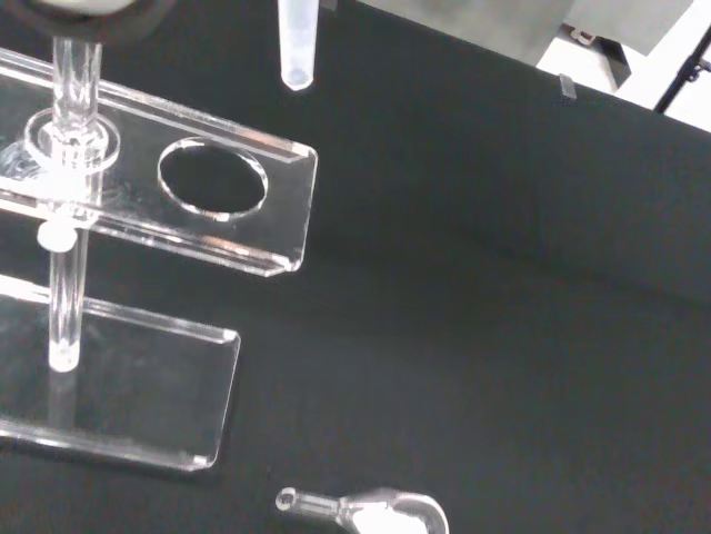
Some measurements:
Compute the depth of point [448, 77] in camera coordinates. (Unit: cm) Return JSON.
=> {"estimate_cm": 76.7}
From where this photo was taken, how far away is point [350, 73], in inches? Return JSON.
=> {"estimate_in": 27.7}
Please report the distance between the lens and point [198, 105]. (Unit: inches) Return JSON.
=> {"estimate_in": 23.4}
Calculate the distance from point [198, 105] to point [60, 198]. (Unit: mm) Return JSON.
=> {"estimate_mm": 361}
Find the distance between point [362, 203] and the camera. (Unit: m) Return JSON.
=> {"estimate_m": 0.590}
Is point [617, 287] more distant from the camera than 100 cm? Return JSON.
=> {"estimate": false}
